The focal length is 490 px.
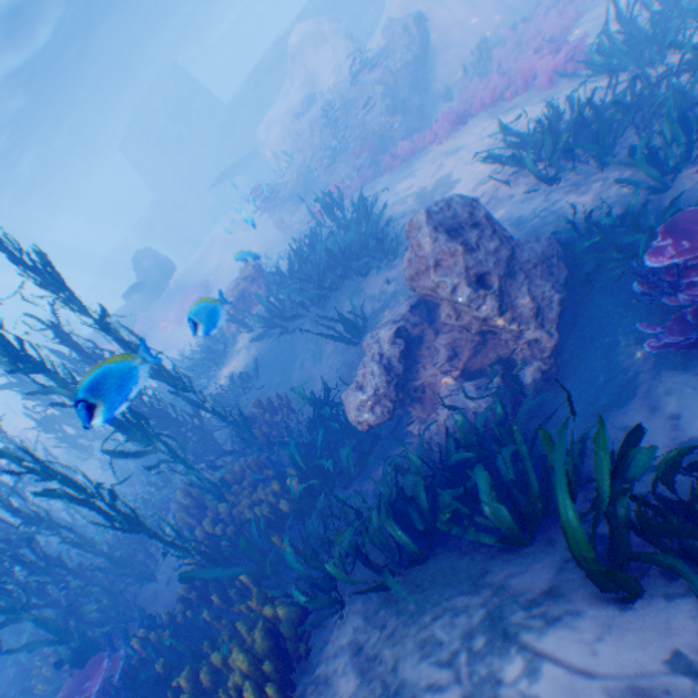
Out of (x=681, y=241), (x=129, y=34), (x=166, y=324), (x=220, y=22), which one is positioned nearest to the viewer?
(x=681, y=241)

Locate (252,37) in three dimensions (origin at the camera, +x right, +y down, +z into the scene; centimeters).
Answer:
(-1458, -4590, 7675)

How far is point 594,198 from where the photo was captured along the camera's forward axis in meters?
8.06

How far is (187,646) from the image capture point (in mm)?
6147

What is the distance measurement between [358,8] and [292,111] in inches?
339

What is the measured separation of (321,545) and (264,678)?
1886mm

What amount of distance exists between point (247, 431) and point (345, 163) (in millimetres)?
12987

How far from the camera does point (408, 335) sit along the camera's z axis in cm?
775

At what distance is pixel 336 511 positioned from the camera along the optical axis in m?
7.46

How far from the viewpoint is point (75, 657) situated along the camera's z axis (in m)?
6.94

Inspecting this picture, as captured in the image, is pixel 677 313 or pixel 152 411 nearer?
pixel 677 313

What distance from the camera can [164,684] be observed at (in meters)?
5.56

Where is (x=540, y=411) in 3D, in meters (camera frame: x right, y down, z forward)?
(2.58, 0.88, 6.66)

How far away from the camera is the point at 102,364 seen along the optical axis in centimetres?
391

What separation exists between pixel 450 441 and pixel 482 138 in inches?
351

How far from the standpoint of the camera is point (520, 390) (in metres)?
6.71

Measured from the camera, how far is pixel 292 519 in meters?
7.85

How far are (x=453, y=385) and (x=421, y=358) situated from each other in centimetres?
75

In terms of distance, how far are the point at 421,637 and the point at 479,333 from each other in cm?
409

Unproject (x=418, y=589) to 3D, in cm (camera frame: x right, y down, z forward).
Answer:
(68, 242, 474)

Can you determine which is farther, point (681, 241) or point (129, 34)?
point (129, 34)

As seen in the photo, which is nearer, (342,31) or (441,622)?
(441,622)

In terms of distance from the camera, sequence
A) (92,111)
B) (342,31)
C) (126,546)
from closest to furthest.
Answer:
(126,546) < (342,31) < (92,111)
